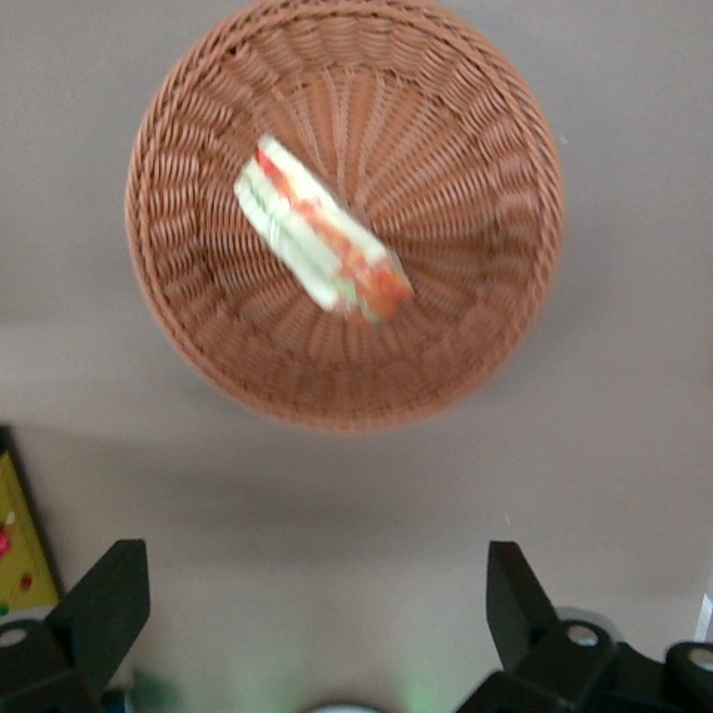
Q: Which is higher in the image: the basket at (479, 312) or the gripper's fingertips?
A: The basket at (479, 312)
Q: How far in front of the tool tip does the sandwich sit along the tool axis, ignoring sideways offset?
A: About 0.194 metres
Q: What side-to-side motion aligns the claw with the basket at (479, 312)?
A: 0.100 metres to the right
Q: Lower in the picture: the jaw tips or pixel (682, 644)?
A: Pixel (682, 644)
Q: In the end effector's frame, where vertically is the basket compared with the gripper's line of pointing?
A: 0.045 metres up
